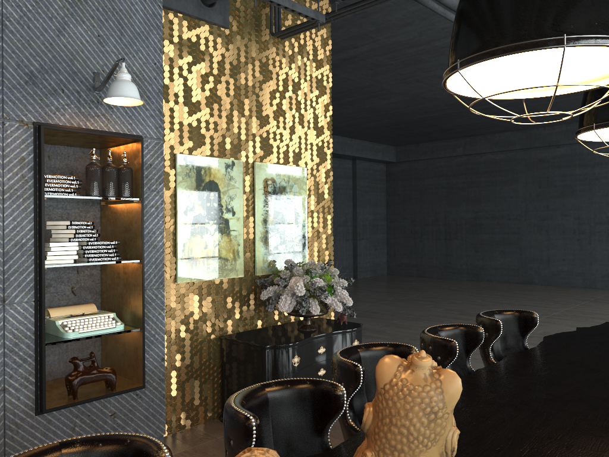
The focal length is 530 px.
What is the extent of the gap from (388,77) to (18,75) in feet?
23.5

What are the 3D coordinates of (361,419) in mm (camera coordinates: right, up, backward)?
(263, -908, -2443)

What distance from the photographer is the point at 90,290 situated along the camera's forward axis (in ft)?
13.7

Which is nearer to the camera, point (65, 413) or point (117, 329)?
point (65, 413)

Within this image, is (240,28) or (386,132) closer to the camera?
(240,28)

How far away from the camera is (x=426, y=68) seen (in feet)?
29.1

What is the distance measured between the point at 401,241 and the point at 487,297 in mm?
5599

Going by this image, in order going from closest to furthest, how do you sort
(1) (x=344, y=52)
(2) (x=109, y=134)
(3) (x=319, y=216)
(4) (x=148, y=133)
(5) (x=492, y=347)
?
(5) (x=492, y=347)
(2) (x=109, y=134)
(4) (x=148, y=133)
(3) (x=319, y=216)
(1) (x=344, y=52)

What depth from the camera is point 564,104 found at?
1165 cm

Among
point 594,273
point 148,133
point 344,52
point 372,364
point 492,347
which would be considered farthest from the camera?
point 594,273

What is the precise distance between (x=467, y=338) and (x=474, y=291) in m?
10.9

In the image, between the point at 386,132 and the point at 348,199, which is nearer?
the point at 386,132

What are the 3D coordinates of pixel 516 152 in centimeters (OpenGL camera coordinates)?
(605, 201, -1505)

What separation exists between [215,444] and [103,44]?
3080mm

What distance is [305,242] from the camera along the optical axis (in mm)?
5469

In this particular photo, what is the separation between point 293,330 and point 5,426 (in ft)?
7.90

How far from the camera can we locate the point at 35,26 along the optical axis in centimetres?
334

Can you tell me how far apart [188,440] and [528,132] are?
13.3 m

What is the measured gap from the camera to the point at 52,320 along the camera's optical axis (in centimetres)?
360

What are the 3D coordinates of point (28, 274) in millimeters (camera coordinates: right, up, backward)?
(-1722, -321, -3295)

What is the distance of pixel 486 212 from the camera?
51.3 ft

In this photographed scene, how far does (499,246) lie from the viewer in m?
15.4

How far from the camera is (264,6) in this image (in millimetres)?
5129
